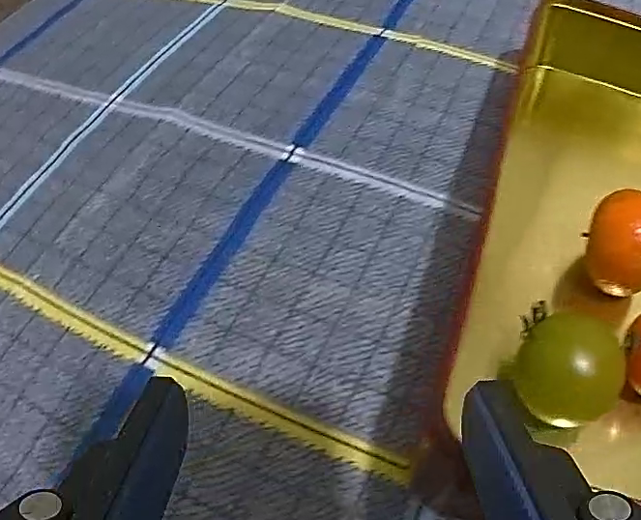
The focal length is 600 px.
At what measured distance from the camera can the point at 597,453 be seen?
173 millimetres

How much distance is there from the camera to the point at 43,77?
0.984ft

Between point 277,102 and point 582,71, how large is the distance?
160 millimetres

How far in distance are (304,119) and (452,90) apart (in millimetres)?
78

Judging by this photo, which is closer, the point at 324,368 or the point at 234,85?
the point at 324,368

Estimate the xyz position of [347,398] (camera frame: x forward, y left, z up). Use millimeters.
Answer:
(190, -9, -45)

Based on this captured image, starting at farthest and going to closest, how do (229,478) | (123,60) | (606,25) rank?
(123,60) > (606,25) > (229,478)

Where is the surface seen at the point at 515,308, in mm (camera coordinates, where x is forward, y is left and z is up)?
(207, -71, -18)

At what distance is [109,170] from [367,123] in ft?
0.394

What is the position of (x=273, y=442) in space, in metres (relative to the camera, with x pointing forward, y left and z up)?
(0.181, 0.015, -0.058)

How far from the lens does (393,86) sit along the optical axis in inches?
11.19

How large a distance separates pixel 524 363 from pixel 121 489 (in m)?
0.126

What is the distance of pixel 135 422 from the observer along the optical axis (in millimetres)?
96

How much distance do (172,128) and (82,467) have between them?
0.690 ft

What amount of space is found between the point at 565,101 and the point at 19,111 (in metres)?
0.287

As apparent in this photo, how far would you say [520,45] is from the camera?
0.309 metres

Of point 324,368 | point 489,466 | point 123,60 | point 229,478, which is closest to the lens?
point 489,466

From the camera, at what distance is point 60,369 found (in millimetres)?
196

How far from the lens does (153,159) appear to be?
0.256 m

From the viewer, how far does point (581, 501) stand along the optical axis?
0.077 metres

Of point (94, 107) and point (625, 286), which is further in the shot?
point (94, 107)

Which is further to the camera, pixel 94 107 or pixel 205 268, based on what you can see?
pixel 94 107

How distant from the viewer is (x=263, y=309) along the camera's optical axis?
21.0cm
